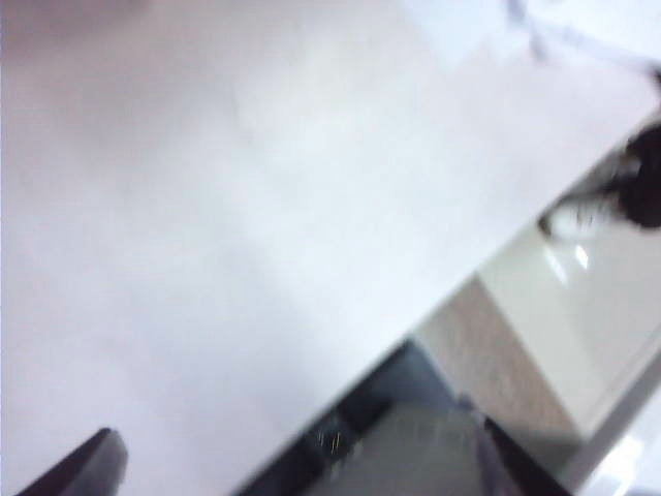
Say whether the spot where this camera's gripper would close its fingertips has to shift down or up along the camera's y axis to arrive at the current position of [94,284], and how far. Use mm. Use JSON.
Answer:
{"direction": "up", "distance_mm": 22}

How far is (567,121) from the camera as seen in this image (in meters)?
0.33

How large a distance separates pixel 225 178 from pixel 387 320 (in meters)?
0.12

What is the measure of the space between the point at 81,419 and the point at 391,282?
166 millimetres

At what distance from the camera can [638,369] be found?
50.54 inches

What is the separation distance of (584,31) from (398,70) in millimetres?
161

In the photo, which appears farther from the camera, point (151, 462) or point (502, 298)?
point (502, 298)

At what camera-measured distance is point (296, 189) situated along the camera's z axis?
25.5 centimetres

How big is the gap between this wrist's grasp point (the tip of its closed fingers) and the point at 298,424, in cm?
15.4

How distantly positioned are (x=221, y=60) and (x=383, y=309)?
16.0 centimetres

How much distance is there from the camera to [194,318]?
0.752 feet

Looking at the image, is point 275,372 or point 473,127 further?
point 473,127

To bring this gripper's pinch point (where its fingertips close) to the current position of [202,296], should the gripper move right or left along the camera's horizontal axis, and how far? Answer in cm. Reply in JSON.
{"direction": "left", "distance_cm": 5.8}

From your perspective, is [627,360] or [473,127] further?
[627,360]

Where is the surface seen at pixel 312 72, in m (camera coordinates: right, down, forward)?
(-0.015, -0.099, 0.265)

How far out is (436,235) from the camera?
0.28 metres

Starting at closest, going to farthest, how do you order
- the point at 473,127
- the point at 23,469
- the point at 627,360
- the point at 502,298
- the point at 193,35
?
the point at 23,469
the point at 193,35
the point at 473,127
the point at 502,298
the point at 627,360

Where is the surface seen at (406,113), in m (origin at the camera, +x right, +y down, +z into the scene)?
(0.041, -0.082, 0.284)

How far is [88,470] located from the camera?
83 mm

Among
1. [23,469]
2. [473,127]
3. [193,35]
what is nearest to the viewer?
[23,469]

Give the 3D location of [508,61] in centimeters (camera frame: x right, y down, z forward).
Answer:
(11.3, -12.5, 31.5)

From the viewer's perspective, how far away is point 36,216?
211mm

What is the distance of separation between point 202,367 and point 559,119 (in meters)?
0.28

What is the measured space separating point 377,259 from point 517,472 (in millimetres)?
192

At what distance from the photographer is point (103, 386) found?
21.2 cm

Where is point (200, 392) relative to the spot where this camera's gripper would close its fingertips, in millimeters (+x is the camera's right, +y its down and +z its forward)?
(-57, 31, 131)

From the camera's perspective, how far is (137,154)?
22.9cm
